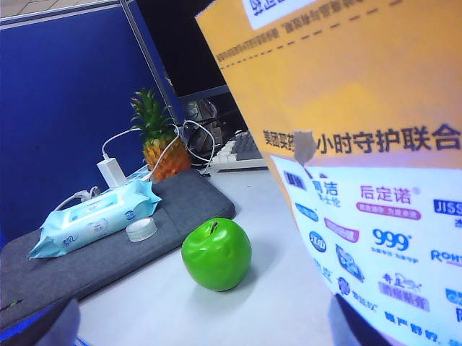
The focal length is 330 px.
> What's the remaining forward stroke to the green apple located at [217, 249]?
20.2 centimetres forward.
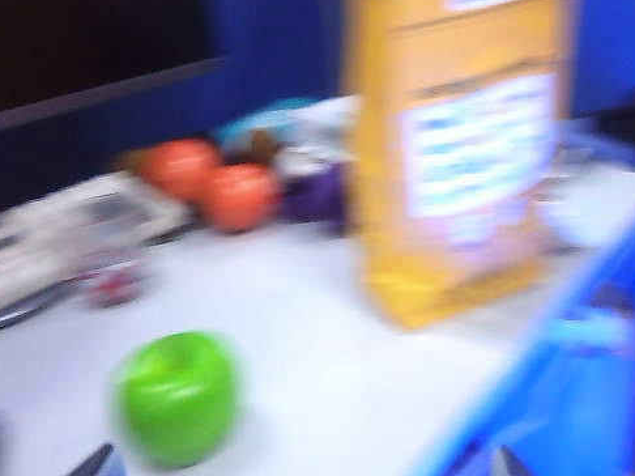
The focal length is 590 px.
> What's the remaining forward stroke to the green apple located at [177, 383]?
20.6 centimetres forward.
